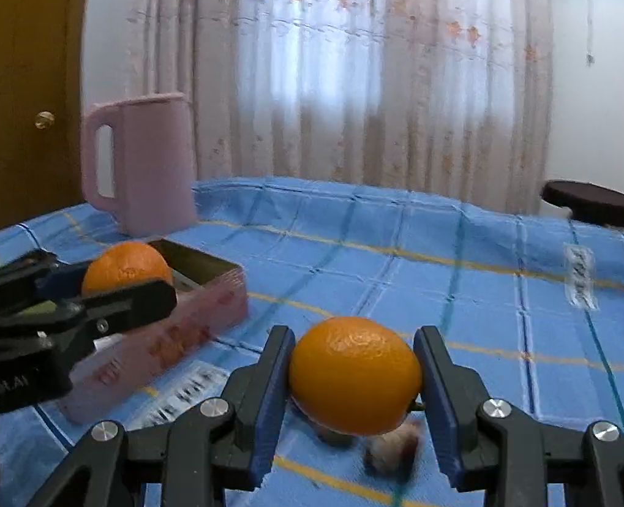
1. Along the viewing direction, how far away is the point at (615,127)?
about 67.0 in
2. Which sits closer to the camera, the point at (593,134) or the point at (259,179), in this frame?
the point at (259,179)
3. Now find how far the point at (161,277) is from the point at (259,179).
about 19.2 in
